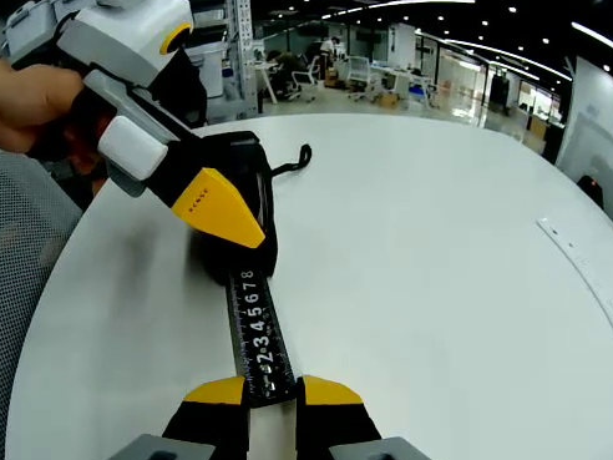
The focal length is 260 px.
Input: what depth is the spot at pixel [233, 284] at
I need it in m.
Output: 0.149 m.
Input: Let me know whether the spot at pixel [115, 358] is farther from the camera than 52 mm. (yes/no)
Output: Yes
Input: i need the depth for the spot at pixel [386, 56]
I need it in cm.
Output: It's about 430.5 cm away.
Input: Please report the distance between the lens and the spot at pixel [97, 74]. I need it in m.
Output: It's roughly 0.088 m from the lens.
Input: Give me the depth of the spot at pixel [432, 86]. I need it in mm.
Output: Close to 3888 mm.
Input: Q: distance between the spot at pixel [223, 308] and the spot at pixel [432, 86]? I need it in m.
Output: Best guess: 5.173 m.
